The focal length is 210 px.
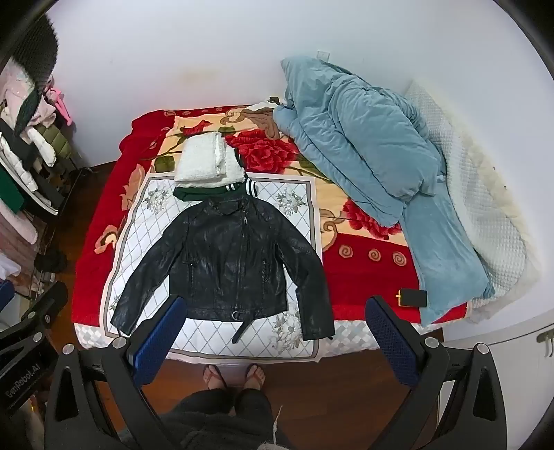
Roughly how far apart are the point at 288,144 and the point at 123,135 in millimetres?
1353

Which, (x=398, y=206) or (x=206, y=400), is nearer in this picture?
(x=206, y=400)

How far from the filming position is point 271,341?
66.3 centimetres

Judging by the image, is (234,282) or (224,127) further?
(224,127)

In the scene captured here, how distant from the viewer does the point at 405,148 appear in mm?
822

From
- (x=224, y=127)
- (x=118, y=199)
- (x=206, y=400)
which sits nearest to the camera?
(x=206, y=400)

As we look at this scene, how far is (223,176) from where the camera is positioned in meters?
0.849

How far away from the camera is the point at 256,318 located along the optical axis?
680 mm

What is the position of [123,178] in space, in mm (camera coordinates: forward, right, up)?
(895, -858, 288)

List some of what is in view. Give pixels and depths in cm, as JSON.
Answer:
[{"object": "crumpled blue quilt", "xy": [364, 152], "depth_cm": 91.0}]

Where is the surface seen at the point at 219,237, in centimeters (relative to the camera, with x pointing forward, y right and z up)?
(81.8, -24.7, -2.4)

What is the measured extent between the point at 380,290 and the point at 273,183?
0.685 metres

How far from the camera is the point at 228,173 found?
85.4 cm

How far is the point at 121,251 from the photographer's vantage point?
728mm

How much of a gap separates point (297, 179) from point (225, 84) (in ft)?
2.838

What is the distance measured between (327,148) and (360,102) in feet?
0.985

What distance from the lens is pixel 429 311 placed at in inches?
31.17

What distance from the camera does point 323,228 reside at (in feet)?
2.997
